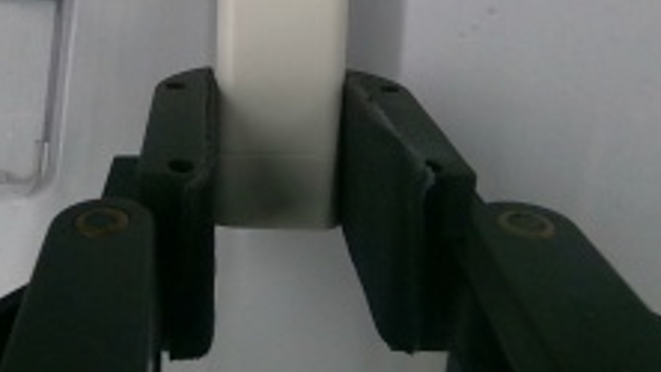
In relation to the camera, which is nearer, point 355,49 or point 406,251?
point 406,251

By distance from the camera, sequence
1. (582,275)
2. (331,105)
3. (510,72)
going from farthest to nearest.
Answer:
(510,72), (331,105), (582,275)

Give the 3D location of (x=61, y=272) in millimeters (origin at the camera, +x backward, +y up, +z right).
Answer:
(-61, -9, -26)

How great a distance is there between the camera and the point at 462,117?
0.376 ft

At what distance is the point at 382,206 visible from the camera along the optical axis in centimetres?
8.6

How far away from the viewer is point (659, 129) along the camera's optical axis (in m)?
0.110

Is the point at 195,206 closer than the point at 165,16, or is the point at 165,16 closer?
the point at 195,206

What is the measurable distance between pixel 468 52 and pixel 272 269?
5.4cm

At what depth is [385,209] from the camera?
8.5 centimetres

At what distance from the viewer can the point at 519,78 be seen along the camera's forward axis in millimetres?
112

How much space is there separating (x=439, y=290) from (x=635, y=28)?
57 millimetres

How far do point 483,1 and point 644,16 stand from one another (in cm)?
2.4

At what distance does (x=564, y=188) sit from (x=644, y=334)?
0.177 ft

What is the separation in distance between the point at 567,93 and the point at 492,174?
1.8 centimetres

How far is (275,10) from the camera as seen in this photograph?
8.5 cm

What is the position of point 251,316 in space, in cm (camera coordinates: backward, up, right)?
(-12.8, -2.5, -1.6)

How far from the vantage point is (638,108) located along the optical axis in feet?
0.359

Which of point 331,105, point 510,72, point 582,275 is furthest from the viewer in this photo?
point 510,72

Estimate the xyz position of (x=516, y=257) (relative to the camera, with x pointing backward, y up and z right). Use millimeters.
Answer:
(-71, -7, 19)

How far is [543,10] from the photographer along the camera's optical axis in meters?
0.109

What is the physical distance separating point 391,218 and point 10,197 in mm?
92

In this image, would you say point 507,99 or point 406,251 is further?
point 507,99

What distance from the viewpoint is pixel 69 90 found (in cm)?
12.6
